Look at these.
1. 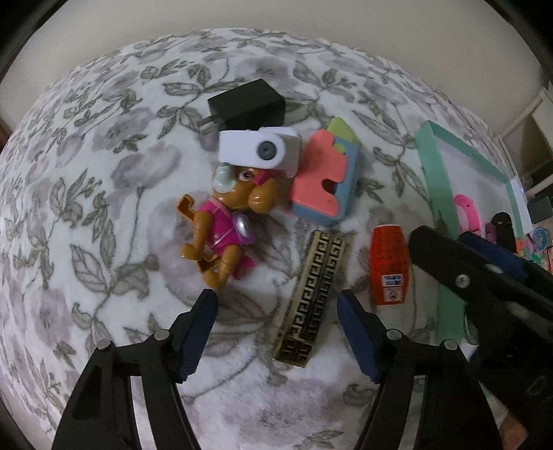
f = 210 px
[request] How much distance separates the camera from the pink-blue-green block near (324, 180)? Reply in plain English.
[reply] Roughly 13.3 cm from the viewpoint.
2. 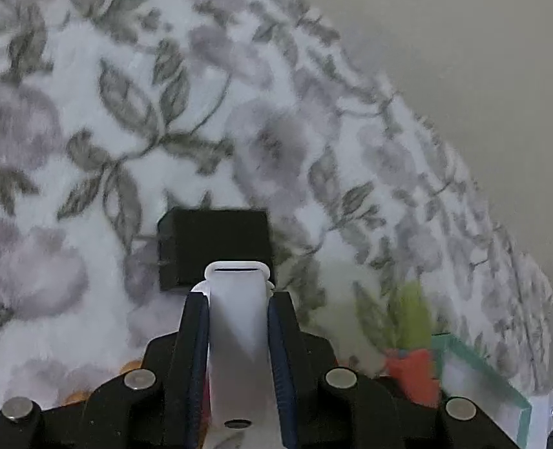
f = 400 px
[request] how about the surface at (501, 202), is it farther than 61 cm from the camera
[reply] No
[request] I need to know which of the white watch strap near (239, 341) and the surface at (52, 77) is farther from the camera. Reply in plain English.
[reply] The surface at (52, 77) lies farther out.
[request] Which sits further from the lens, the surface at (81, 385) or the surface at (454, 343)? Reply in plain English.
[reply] The surface at (454, 343) lies farther out.
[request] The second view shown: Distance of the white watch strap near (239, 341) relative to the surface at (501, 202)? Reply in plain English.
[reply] Close to 47.8 cm.
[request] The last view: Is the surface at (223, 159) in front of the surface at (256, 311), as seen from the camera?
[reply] No
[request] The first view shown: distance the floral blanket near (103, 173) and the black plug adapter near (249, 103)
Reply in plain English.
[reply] Close to 14.0 cm.
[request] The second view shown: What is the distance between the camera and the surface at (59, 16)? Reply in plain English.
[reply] It's 18.8 cm away.
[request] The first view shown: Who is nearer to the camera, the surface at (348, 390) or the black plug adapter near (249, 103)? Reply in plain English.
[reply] The surface at (348, 390) sits closer.
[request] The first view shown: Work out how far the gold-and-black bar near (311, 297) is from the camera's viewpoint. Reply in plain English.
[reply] Around 11.4 cm.
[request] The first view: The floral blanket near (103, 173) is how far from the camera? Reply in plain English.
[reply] The floral blanket near (103, 173) sits about 13.6 cm away.
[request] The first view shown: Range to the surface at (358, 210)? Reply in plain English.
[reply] It's about 15.0 cm away.
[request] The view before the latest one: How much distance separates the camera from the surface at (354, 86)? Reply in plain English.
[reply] Looks like 19.8 cm.
